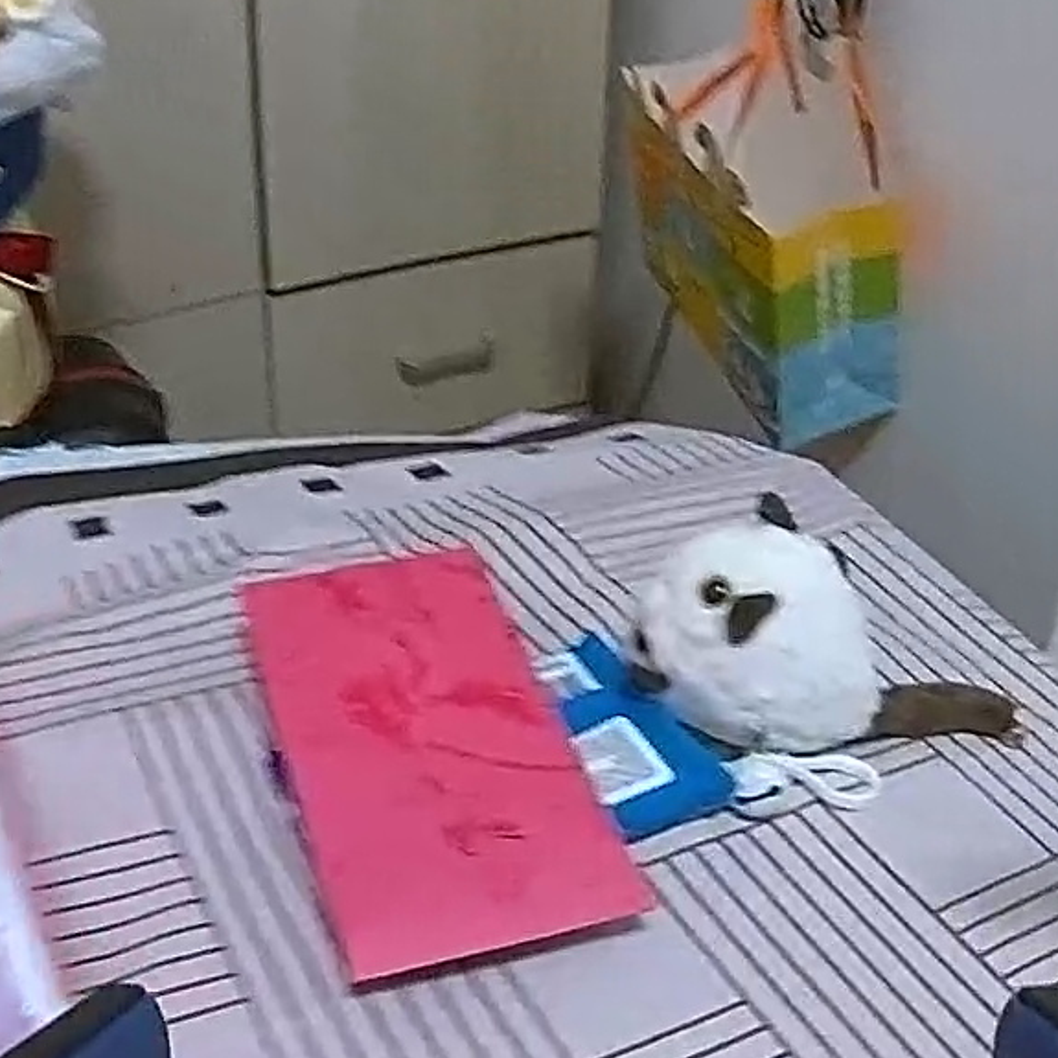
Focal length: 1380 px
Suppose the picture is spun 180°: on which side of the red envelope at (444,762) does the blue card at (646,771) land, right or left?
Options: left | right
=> left
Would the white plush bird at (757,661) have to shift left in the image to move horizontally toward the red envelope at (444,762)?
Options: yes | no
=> yes
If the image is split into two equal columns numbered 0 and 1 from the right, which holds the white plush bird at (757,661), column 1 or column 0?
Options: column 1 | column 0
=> column 0
